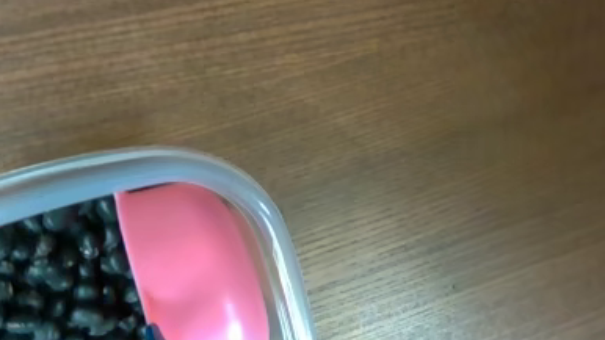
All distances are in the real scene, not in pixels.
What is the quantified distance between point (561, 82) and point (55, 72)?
259mm

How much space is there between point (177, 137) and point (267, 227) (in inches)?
3.04

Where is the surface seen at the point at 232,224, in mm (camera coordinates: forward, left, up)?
(163, 23, -18)

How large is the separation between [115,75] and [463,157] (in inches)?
7.06

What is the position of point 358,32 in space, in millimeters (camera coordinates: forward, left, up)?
(242, -25, 64)

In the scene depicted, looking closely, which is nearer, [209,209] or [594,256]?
[209,209]

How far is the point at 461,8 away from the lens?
0.859 feet

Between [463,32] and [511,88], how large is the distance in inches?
1.70

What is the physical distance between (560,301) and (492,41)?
6.47 inches

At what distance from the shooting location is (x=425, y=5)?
0.833 ft

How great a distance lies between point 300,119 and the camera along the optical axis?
238mm

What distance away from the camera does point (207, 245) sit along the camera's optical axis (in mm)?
158

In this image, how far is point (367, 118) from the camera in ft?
0.825

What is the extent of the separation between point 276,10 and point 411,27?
69mm

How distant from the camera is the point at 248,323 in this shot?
0.159 meters

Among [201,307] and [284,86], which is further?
[284,86]

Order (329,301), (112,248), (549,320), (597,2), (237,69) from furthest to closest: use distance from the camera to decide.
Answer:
(549,320) > (597,2) > (329,301) > (237,69) > (112,248)

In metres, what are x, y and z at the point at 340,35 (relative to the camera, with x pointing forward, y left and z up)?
(0.239, -0.017, 0.062)

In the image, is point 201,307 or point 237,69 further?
point 237,69

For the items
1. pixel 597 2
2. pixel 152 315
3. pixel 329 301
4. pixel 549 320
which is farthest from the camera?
pixel 549 320

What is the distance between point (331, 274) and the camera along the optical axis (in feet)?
0.846

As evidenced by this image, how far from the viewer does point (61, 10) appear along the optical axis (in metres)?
0.192

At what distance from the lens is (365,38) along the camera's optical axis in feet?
0.802
